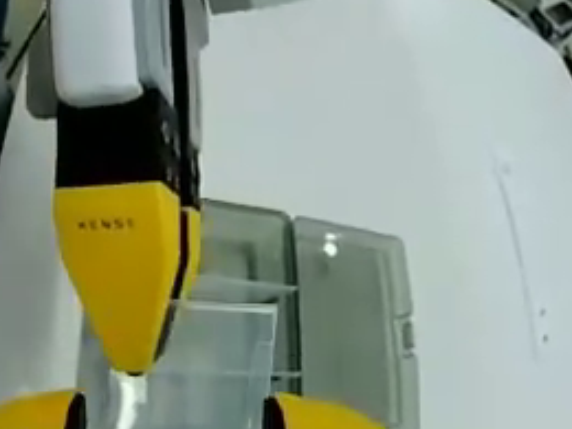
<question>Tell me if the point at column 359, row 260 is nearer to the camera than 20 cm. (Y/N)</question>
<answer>N.</answer>
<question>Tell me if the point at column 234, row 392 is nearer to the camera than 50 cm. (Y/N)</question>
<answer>Y.</answer>
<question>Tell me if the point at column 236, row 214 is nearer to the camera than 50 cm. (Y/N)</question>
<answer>Y.</answer>
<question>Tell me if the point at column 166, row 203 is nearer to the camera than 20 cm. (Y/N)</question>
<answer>Y.</answer>
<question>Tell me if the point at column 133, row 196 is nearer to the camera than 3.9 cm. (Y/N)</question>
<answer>N.</answer>
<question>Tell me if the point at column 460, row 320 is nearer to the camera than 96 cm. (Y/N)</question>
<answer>Y.</answer>
